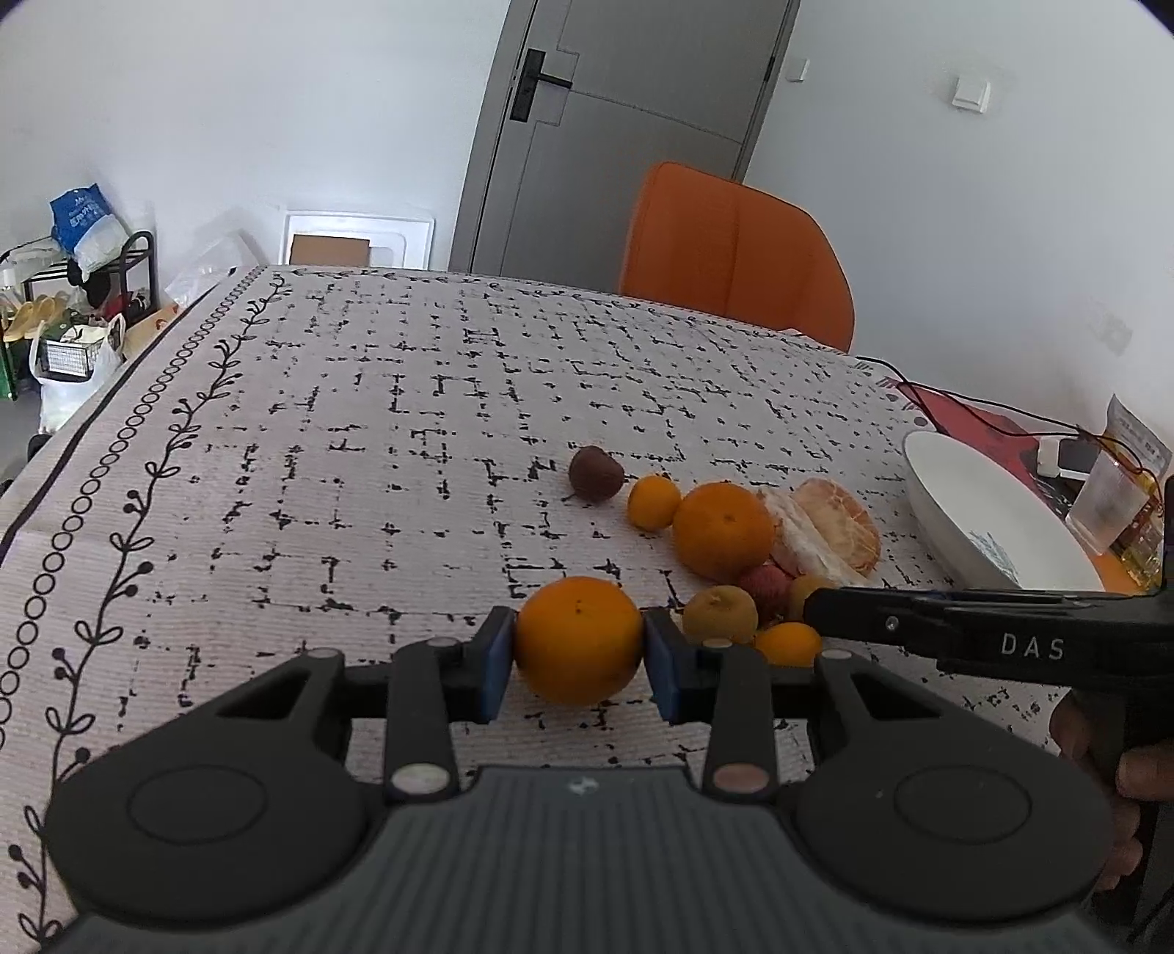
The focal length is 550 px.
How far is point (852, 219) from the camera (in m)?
1.154
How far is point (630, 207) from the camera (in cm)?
157.3
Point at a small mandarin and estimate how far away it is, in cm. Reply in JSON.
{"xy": [654, 501], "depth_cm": 23.3}
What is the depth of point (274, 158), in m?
1.190
